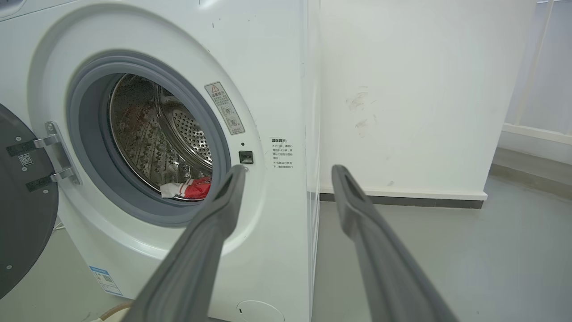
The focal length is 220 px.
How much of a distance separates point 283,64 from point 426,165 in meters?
0.85

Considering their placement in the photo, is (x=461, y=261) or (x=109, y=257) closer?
(x=109, y=257)

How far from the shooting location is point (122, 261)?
534 millimetres

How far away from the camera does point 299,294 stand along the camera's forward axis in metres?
0.45

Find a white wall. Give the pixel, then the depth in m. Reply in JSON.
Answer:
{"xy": [425, 89], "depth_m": 0.785}

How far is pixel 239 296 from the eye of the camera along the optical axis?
497 mm

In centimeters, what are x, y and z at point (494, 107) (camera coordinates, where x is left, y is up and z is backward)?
(-74.9, 18.2, -76.0)

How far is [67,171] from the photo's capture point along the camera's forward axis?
1.486ft

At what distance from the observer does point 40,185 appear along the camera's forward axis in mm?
414

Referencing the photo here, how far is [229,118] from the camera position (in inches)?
13.42

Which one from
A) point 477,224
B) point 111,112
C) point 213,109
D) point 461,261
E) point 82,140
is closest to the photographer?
point 213,109

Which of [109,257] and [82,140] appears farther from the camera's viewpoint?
[109,257]

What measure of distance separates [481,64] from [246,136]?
86.1cm

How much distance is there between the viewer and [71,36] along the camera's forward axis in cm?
33.7

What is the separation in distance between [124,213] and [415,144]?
970 mm

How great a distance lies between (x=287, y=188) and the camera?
1.145ft

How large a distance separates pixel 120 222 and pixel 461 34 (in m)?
1.12

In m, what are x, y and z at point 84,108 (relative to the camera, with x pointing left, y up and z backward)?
(0.383, 0.094, -0.411)
